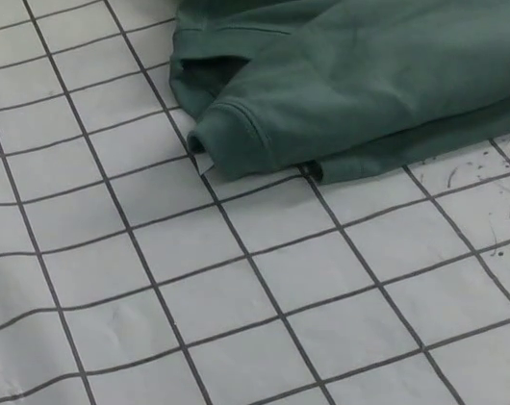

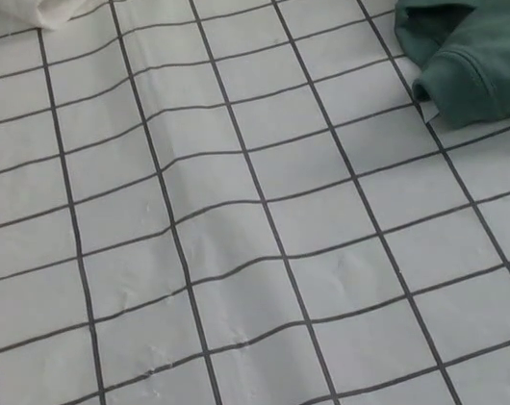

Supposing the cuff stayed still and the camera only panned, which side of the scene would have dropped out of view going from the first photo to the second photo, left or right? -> Right
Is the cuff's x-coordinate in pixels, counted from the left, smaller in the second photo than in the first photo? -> No
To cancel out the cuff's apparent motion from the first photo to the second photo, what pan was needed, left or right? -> Right
